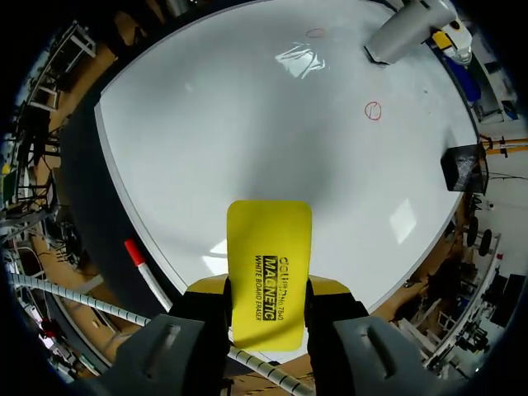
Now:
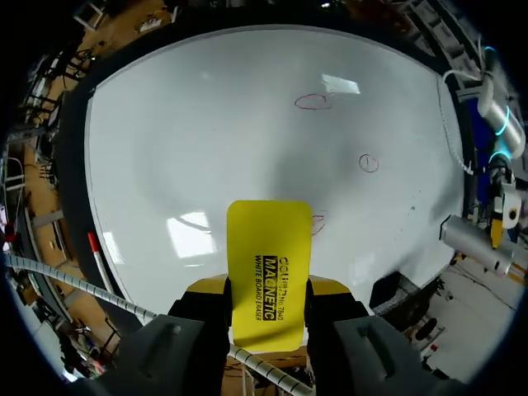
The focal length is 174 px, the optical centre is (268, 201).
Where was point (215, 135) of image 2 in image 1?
[261, 63]
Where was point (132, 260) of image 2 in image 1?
[199, 238]
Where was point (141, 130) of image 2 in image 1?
[177, 87]
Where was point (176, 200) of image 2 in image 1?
[246, 124]
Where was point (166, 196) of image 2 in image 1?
[231, 125]
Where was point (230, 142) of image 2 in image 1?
[277, 64]
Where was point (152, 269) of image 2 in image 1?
hidden
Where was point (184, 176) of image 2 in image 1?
[246, 100]
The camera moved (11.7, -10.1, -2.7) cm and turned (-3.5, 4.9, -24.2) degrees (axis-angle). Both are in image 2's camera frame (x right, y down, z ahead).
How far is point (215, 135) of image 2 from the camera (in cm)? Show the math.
Same point in image 1: (261, 63)
Lens distortion: too large to triangulate
Estimated depth ≈ 19.2 cm
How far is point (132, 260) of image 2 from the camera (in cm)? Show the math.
Same point in image 1: (199, 238)
Lens distortion: too large to triangulate
Estimated depth ≈ 20.4 cm
